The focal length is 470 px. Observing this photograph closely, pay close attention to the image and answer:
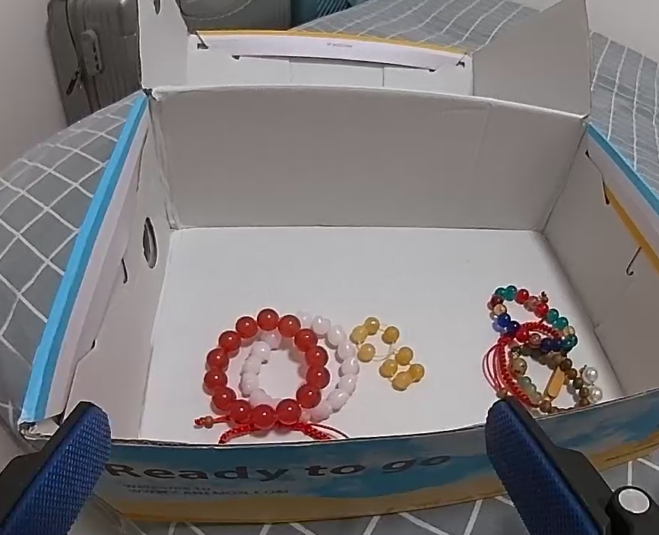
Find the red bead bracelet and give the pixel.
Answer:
(267, 375)

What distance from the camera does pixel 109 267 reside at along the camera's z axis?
200 millimetres

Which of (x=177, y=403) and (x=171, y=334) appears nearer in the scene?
(x=177, y=403)

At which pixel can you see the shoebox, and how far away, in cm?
(376,465), 15.3 cm

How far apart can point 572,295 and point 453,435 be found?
26.6 centimetres

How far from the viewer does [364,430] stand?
0.255 m

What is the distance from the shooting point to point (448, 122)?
31.8 centimetres

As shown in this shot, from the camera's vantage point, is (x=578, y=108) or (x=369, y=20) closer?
(x=578, y=108)

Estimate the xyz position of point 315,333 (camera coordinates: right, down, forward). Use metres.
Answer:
(-0.008, 0.041, 0.291)

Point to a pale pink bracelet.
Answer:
(338, 362)

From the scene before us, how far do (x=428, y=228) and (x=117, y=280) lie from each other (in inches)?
10.01

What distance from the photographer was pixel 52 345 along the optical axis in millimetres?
141

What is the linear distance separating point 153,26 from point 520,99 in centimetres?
35.1

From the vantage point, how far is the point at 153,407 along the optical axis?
0.250m

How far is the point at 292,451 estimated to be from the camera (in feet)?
0.440

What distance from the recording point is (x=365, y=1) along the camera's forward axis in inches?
39.67

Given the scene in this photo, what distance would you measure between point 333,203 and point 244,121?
96 mm

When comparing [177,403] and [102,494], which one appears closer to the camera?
[102,494]

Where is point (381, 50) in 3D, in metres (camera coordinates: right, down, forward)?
(0.065, -0.257, 0.512)

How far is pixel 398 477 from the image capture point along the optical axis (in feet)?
0.549
